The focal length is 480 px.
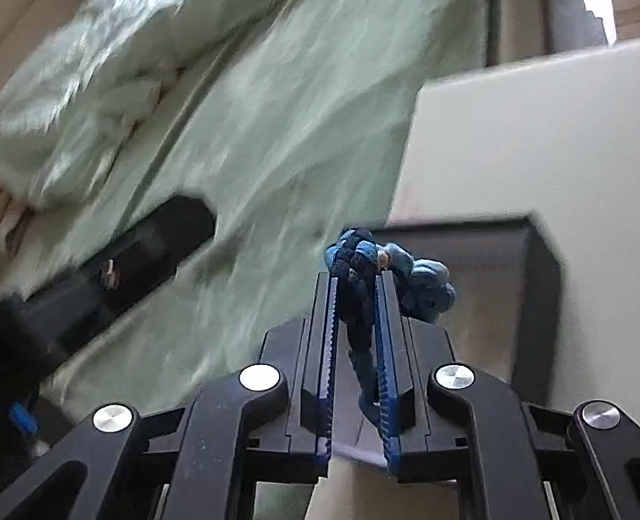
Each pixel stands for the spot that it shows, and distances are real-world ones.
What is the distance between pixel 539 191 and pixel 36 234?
113.7 cm

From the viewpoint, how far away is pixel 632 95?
224mm

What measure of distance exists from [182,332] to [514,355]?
33.0cm

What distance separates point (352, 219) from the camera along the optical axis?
34.3 centimetres

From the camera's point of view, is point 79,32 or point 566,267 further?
point 79,32

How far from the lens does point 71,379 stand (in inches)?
21.61

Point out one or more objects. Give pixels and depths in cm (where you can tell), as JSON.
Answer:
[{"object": "open dark box", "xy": [537, 283], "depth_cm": 18.7}, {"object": "blue braided bracelet", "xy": [429, 287]}]

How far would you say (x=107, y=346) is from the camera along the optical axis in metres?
0.513

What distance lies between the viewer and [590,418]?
0.226ft

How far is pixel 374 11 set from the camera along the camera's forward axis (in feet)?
1.456

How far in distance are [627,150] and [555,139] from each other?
47 mm

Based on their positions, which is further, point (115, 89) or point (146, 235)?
point (115, 89)

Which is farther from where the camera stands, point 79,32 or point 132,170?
point 79,32

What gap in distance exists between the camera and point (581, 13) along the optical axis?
0.779 meters

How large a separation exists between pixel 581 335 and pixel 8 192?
1.391 metres

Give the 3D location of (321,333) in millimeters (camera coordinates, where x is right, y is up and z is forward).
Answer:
(0, -16, 101)

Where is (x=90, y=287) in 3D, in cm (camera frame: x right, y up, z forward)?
(-6.0, -1.0, 11.6)

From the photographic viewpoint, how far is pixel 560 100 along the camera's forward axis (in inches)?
10.19
